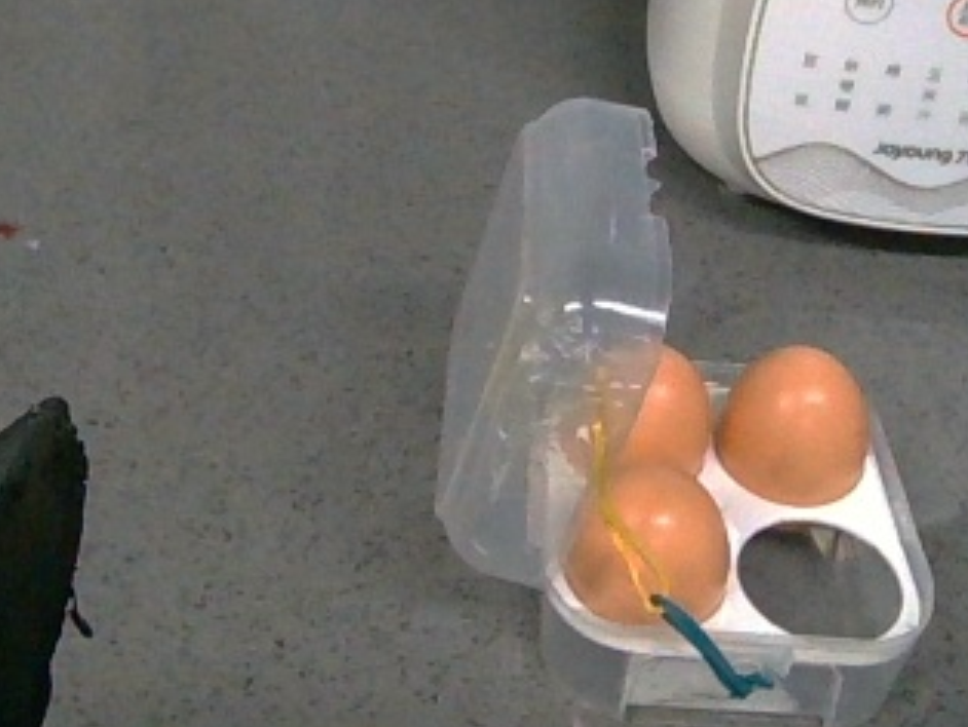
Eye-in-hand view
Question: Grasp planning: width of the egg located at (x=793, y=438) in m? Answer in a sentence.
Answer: It measures about 0.040m.

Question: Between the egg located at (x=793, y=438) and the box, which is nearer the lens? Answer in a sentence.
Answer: The box is closer.

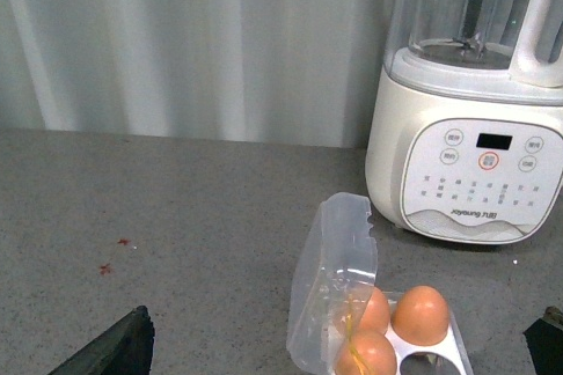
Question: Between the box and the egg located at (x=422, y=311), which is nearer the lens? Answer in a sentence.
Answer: The box is closer.

